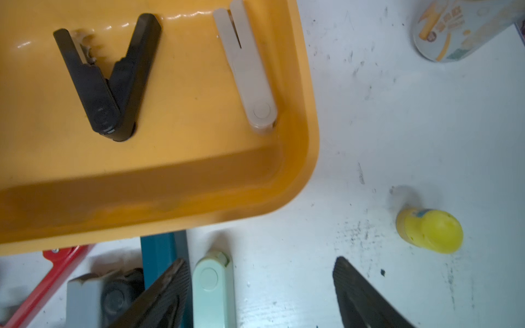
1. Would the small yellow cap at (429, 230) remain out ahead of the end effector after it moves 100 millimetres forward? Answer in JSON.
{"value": false}
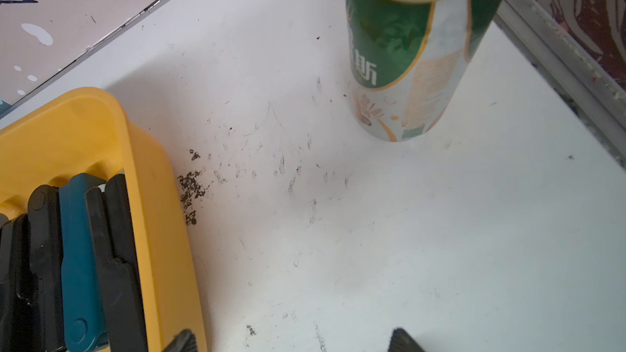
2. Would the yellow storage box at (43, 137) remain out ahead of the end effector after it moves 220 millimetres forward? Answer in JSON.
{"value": false}
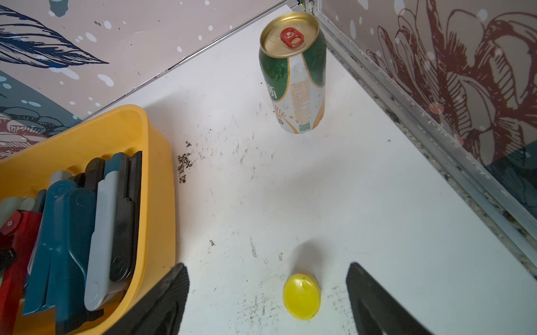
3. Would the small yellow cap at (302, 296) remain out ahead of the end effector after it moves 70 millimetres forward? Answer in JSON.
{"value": false}
